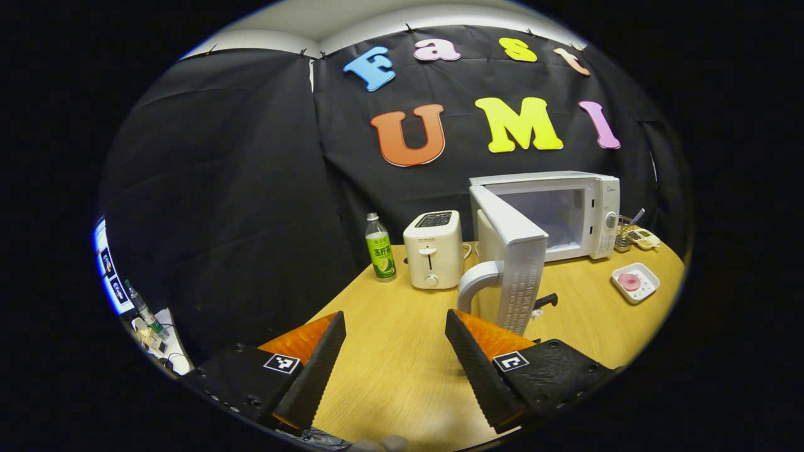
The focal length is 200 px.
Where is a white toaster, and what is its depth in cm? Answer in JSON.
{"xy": [434, 239], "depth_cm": 40.0}
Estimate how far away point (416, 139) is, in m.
0.719
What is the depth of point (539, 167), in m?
0.629
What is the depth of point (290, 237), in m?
0.691
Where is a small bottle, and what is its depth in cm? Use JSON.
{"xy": [378, 240], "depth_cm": 48.7}
